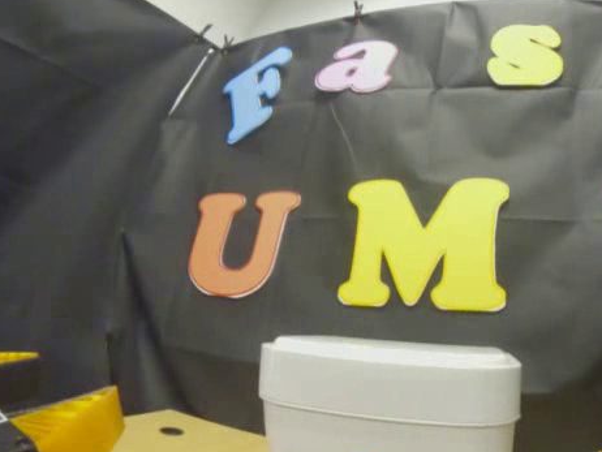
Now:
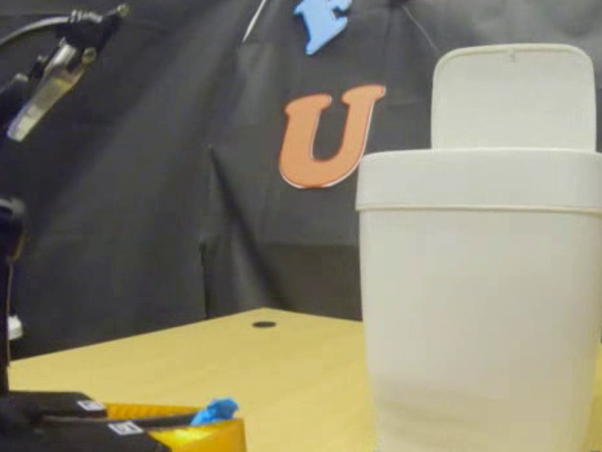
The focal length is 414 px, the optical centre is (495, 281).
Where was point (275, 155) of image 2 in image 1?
[185, 254]
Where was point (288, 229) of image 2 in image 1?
[194, 335]
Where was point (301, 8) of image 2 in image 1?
[231, 87]
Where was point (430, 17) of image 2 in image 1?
[353, 119]
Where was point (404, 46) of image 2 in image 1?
[324, 150]
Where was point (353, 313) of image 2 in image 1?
[258, 429]
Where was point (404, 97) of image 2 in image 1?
[317, 209]
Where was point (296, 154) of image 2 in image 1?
[206, 258]
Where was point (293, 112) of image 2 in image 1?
[207, 209]
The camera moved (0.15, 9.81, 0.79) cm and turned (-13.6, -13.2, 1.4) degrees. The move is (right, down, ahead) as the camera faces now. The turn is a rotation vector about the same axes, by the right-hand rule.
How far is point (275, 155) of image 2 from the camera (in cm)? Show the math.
Match in image 1: (185, 254)
Lens distortion: too large to triangulate
Depth by eye ≈ 94.6 cm
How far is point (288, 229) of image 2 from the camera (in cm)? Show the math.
Match in image 1: (194, 335)
Lens distortion: too large to triangulate
Depth by eye ≈ 93.6 cm
